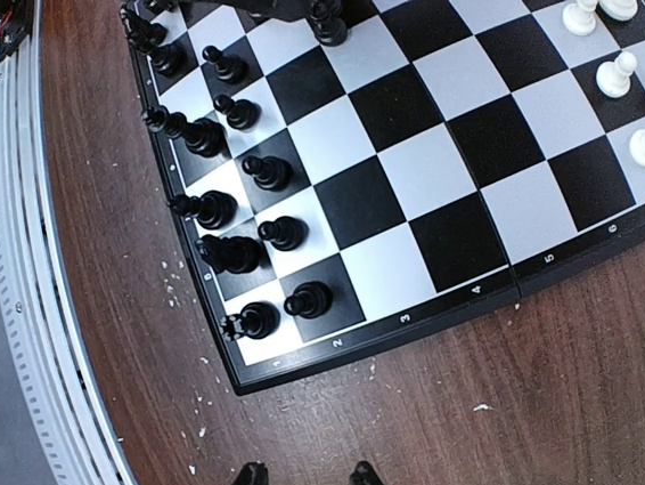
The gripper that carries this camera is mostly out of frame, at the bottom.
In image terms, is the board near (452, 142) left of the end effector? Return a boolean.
false
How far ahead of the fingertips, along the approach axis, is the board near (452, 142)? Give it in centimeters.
9.1 cm in the pointing direction.
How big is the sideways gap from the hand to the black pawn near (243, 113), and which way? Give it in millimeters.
Best guess: 30 mm to the left.
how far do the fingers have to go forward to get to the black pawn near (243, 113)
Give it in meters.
0.126 m from the fingertips.
